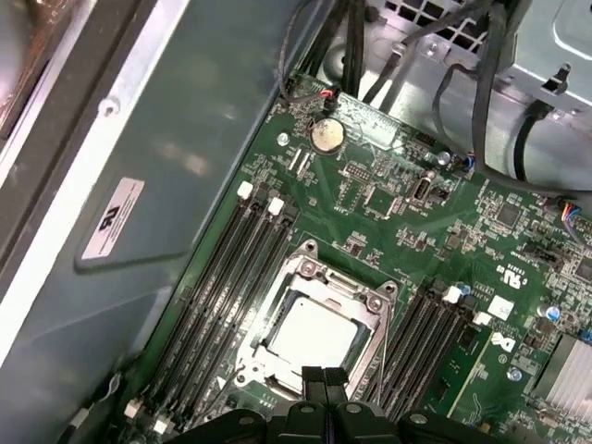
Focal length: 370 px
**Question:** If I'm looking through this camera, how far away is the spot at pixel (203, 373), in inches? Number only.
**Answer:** 9.0

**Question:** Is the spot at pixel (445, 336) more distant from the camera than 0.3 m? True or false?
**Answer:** false

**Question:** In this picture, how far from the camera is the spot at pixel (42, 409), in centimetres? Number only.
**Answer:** 14.6

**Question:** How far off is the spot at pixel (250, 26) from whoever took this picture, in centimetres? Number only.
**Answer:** 15.0

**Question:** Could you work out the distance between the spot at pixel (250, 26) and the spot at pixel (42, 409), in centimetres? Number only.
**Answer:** 17.7

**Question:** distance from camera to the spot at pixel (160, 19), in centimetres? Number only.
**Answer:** 8.4

